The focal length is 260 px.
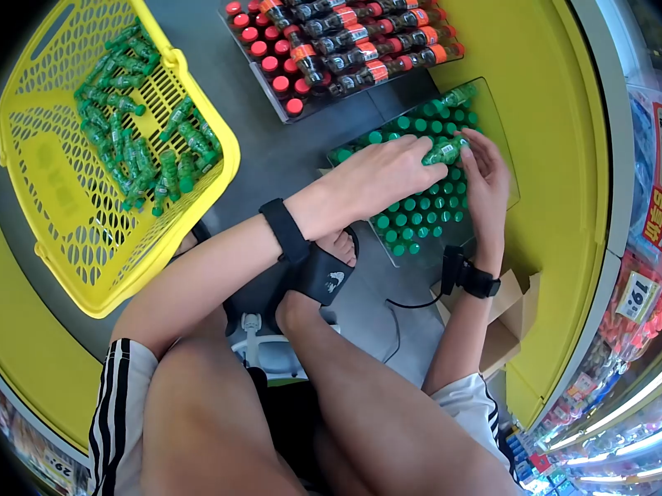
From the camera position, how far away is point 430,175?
24.1 cm

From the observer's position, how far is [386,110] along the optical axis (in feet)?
1.422

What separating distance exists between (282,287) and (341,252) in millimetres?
143

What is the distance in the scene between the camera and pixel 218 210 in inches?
17.98

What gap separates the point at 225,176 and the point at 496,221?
30.9cm

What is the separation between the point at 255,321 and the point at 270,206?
0.350 meters

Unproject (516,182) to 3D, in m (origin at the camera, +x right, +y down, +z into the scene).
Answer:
(0.337, -0.127, 0.366)

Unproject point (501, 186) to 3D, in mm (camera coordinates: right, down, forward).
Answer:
(216, -82, 267)

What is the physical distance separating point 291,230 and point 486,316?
282 millimetres

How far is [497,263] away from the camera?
0.285 metres

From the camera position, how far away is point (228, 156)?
0.190 metres

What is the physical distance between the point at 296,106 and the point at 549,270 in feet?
1.968

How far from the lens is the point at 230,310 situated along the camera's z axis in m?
0.514

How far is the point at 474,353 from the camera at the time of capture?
0.973 feet

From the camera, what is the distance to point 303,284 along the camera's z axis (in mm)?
462

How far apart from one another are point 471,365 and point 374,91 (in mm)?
501

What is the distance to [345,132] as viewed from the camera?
45.4 cm

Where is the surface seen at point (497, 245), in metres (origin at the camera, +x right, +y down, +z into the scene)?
(0.216, -0.006, 0.280)
